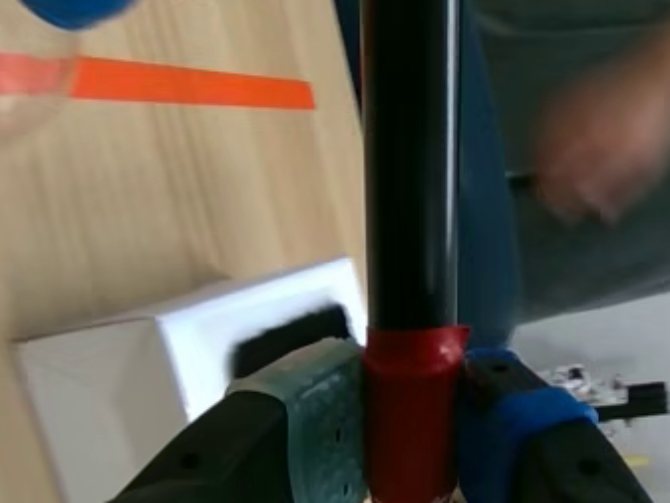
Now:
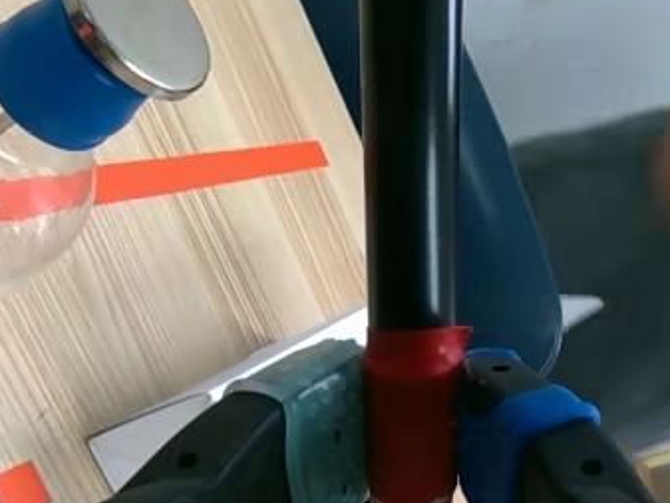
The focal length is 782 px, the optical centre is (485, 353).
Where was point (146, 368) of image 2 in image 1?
[89, 280]
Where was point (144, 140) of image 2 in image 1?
[133, 40]
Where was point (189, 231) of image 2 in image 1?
[162, 147]
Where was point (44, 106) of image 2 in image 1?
out of view
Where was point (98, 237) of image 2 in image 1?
[65, 133]
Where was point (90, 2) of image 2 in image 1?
out of view
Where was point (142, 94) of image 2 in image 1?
out of view
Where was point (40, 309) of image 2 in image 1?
out of view
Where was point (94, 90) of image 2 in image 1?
out of view
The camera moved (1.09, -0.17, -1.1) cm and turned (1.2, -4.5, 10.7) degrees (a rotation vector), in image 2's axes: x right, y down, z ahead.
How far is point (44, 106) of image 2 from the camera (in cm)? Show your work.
Match in image 1: out of view, so can't triangulate
Estimated depth ≈ 21.7 cm
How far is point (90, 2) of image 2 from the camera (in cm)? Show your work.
Match in image 1: out of view, so can't triangulate
Estimated depth ≈ 20.4 cm
